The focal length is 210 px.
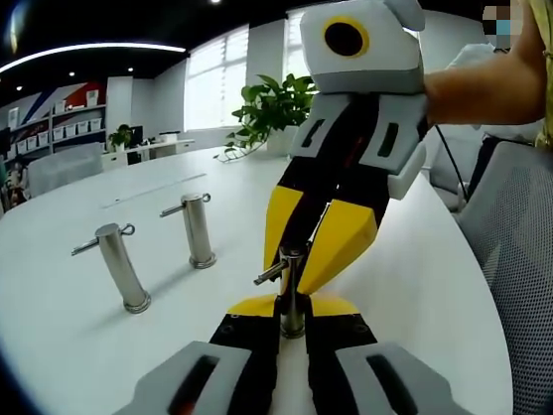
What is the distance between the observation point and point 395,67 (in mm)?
83

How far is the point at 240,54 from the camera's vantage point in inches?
107.05

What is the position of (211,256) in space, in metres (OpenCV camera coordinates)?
(-0.061, 0.046, 0.186)

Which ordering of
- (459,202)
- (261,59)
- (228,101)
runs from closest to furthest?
(459,202) < (261,59) < (228,101)

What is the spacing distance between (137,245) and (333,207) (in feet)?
0.734

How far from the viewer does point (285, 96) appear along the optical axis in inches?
30.38

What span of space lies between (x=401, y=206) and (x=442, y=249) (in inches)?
5.61

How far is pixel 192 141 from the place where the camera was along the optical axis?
10.229 ft

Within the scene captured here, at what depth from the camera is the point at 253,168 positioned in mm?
616

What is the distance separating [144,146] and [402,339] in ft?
11.603

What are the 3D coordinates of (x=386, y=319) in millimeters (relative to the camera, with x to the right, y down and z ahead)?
(74, 78, 115)

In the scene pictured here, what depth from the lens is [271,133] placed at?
79.0cm

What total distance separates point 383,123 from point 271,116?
2.361 feet

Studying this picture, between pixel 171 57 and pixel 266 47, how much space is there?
9.281ft

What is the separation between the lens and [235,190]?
15.86 inches

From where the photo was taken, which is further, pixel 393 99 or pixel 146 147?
pixel 146 147

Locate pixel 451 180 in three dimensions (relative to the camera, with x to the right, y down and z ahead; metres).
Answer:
(1.441, -0.219, 1.283)

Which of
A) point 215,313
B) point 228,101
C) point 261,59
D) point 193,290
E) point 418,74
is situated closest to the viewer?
point 418,74

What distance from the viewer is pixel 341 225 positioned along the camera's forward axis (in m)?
0.088

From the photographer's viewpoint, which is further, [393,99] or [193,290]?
[193,290]

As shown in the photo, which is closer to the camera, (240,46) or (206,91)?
(240,46)

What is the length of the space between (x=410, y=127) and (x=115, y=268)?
19.8 centimetres

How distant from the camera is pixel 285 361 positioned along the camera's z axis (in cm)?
9.5
